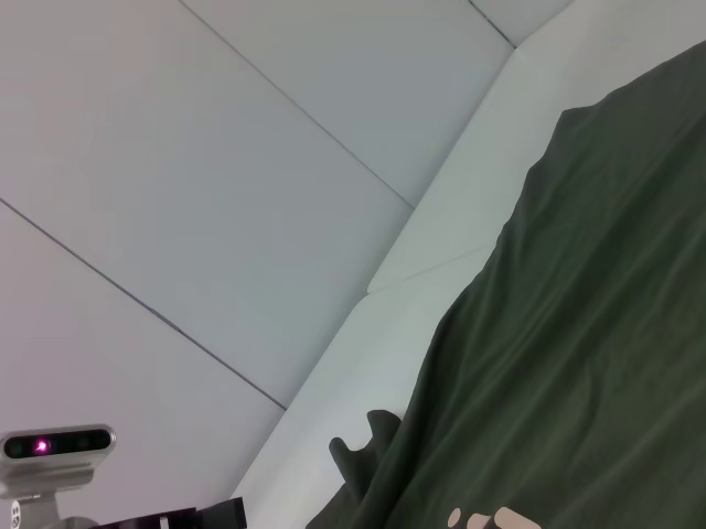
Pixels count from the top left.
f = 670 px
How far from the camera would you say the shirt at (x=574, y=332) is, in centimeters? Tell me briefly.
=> Looking through the camera, the shirt at (x=574, y=332) is about 46.6 centimeters away.
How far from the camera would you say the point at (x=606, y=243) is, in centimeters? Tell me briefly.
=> Looking through the camera, the point at (x=606, y=243) is about 50.1 centimeters away.
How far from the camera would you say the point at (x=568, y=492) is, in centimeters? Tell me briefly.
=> Looking through the camera, the point at (x=568, y=492) is about 37.1 centimeters away.
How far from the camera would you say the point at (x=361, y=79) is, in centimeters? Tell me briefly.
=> Looking through the camera, the point at (x=361, y=79) is about 106.7 centimeters away.
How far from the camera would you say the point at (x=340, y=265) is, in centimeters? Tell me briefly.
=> Looking through the camera, the point at (x=340, y=265) is about 101.9 centimeters away.
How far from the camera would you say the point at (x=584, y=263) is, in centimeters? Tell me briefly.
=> Looking through the camera, the point at (x=584, y=263) is about 50.3 centimeters away.
